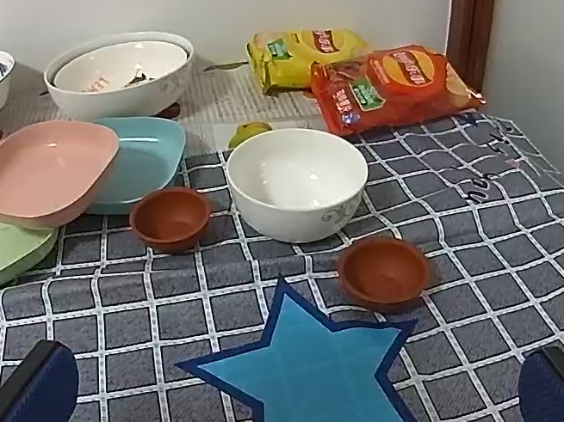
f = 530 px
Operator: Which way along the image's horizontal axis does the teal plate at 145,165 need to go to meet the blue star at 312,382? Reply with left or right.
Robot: Right
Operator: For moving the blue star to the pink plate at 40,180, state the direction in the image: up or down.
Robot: Up
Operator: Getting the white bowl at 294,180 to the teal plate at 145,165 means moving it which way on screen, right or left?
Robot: Left
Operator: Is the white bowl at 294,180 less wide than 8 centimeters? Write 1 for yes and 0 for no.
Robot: 0
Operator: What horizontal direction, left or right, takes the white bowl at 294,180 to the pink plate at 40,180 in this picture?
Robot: Left
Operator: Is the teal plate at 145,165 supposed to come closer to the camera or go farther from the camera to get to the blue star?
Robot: Closer
